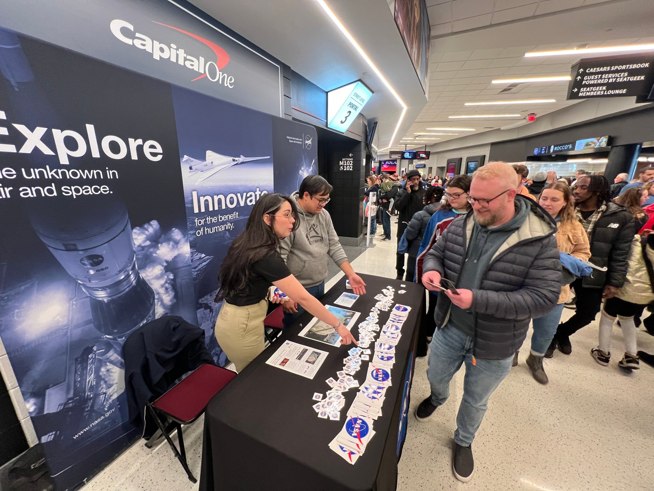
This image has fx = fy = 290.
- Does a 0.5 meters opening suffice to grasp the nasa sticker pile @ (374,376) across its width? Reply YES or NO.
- YES.
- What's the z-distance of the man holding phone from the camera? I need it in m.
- Somewhere near 1.44 meters.
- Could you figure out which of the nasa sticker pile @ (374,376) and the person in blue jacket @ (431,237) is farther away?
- My answer is the person in blue jacket.
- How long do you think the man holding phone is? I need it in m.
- About 1.67 meters, I think.
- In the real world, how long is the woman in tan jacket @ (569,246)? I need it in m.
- close to 1.55 meters
